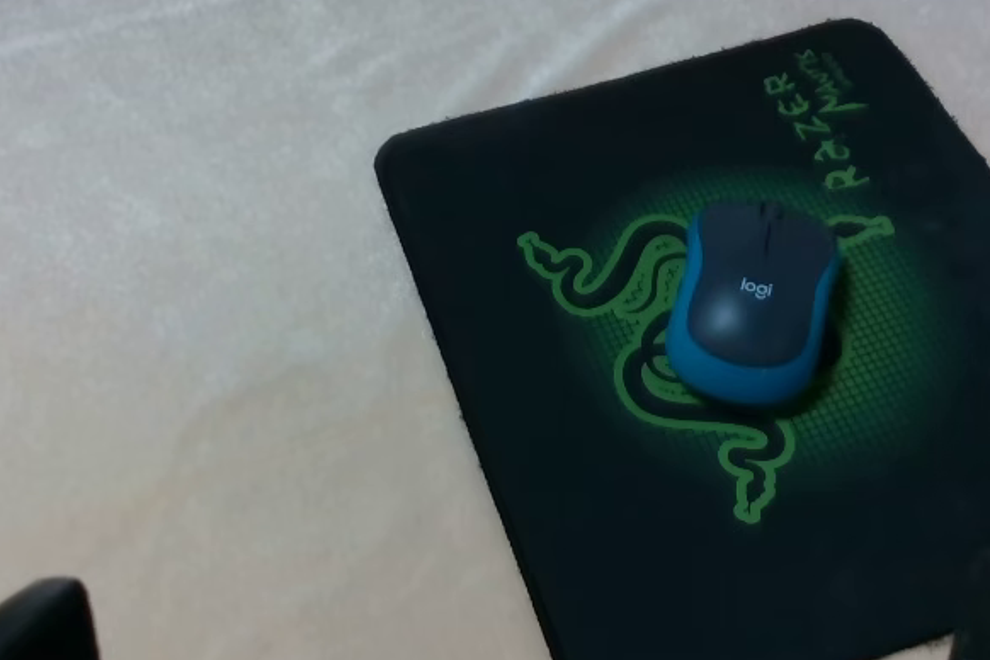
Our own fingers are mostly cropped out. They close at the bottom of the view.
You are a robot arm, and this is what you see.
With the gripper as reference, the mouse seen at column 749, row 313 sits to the right.
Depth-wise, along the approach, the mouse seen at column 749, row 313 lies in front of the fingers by 0.245m.
